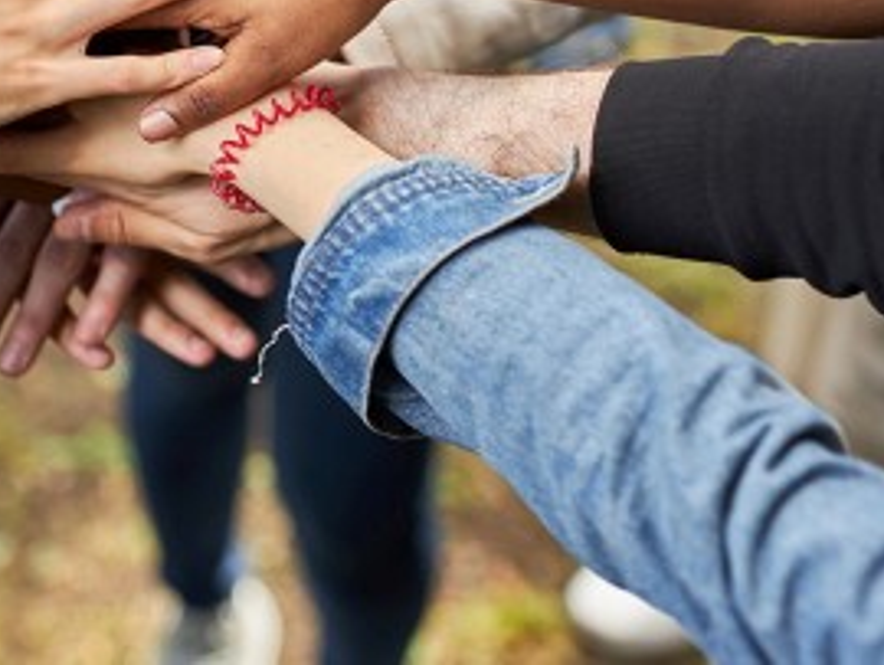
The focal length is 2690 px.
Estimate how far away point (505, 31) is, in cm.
108.0
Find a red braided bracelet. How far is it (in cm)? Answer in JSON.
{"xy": [257, 132], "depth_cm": 98.5}
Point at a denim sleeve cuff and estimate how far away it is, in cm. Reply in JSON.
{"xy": [394, 270], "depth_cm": 87.3}
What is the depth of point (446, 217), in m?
0.882
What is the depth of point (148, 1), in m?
0.986
